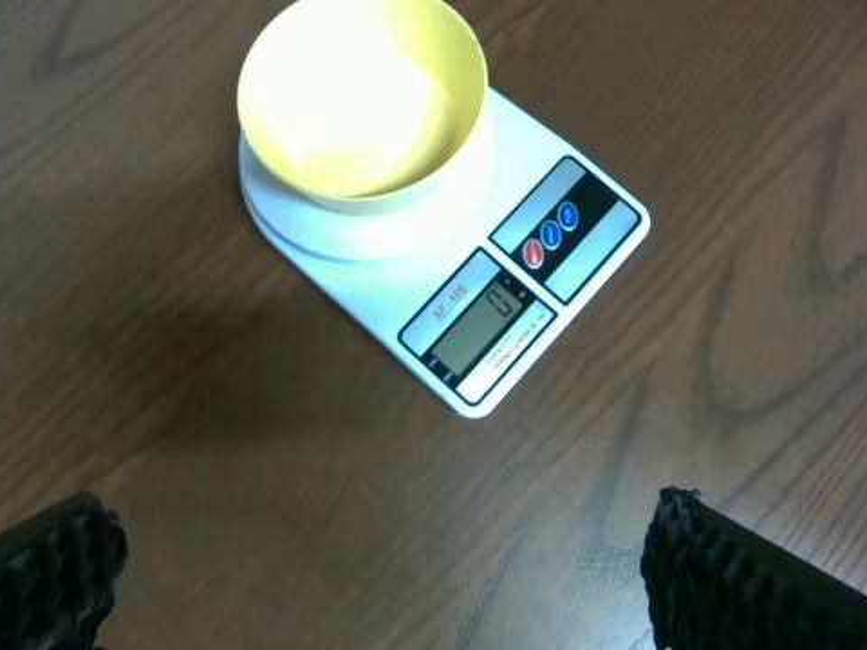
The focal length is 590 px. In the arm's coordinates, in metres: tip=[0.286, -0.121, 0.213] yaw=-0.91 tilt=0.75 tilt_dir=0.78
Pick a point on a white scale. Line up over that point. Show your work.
White scale: pixel (465, 273)
Going straight down, the gripper lands at: (430, 511)
Gap right in the picture ≈ 0.020 m
Gap up in the picture ≈ 0.121 m
Picture right, in the arm's axes = (cos(yaw), sin(yaw)) = (cos(-0.91), sin(-0.91)) = (0.614, -0.790)
Picture up, in the arm's axes = (-sin(yaw), cos(yaw)) = (0.790, 0.614)
Move = gap right × picture right + gap up × picture up = 0.020 × (0.614, -0.790) + 0.121 × (0.790, 0.614) = (0.108, 0.058) m
Goal = tip + move = (0.286, -0.121) + (0.108, 0.058) = (0.394, -0.063) m
Distance to move = √(0.108² + 0.058²) = 0.123 m
Already lined up (within 0.02 m)? 0.123 ≥ 0.02, so no
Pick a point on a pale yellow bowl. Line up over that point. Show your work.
Pale yellow bowl: pixel (365, 69)
Going straight down, the gripper lands at: (430, 511)
Gap right in the picture ≈ -0.031 m
Gap up in the picture ≈ 0.233 m
Picture right, in the arm's axes = (cos(yaw), sin(yaw)) = (cos(-0.91), sin(-0.91)) = (0.614, -0.790)
Picture up, in the arm's axes = (-sin(yaw), cos(yaw)) = (0.790, 0.614)
Move = gap right × picture right + gap up × picture up = -0.031 × (0.614, -0.790) + 0.233 × (0.790, 0.614) = (0.165, 0.168) m
Goal = tip + move = (0.286, -0.121) + (0.165, 0.168) = (0.451, 0.047) m
Distance to move = √(0.165² + 0.168²) = 0.235 m
Already lined up (within 0.02 m)? 0.235 ≥ 0.02, so no
